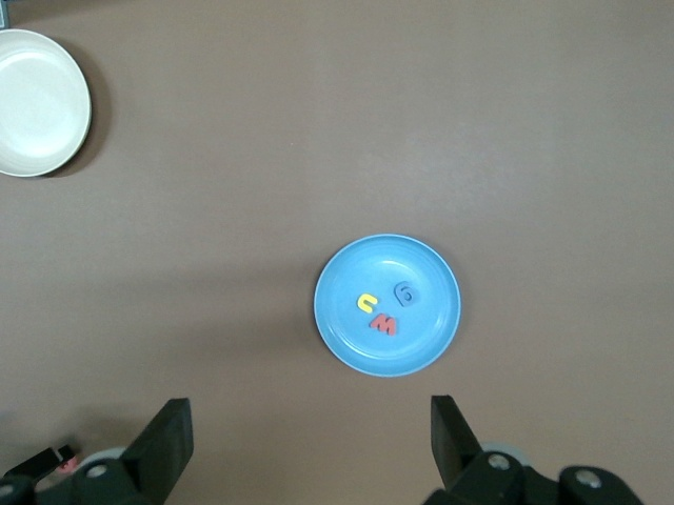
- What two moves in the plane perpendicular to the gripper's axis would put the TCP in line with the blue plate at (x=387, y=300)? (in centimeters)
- 8.1 centimeters right; 5.2 centimeters down
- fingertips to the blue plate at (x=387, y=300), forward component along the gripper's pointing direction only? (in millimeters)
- 402 millimeters
